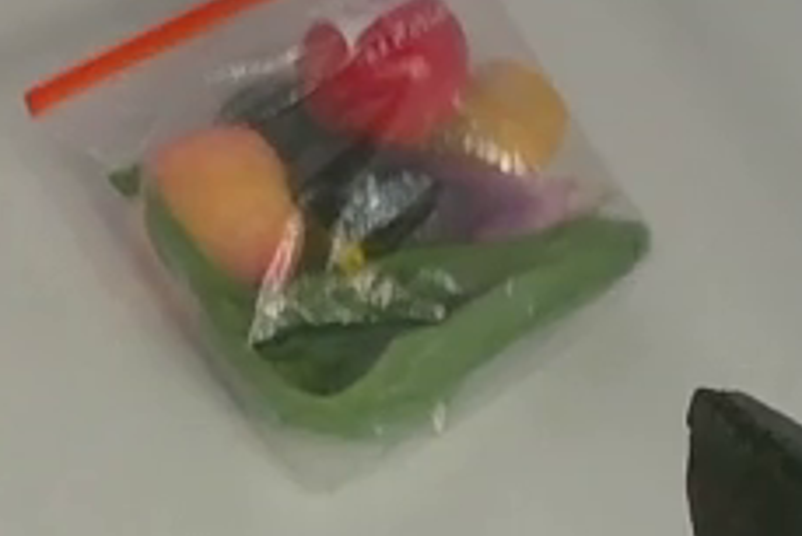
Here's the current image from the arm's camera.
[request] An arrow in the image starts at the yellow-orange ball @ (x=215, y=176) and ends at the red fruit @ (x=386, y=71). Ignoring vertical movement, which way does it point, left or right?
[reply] right
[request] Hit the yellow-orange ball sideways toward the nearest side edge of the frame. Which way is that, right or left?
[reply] left
